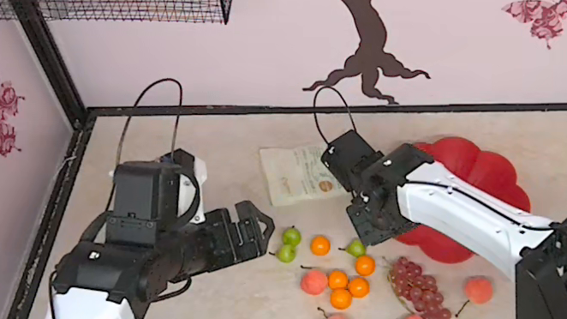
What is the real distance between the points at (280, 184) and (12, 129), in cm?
46.0
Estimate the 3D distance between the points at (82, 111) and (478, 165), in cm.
78.4
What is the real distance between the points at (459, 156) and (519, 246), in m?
0.50
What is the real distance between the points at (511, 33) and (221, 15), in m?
0.56
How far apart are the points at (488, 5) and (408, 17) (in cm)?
14.3
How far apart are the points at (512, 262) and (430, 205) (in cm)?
11.9
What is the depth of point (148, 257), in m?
0.56
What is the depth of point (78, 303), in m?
0.52
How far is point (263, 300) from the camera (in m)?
0.98
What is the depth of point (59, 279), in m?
0.53
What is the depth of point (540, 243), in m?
0.60
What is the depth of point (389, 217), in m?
0.80
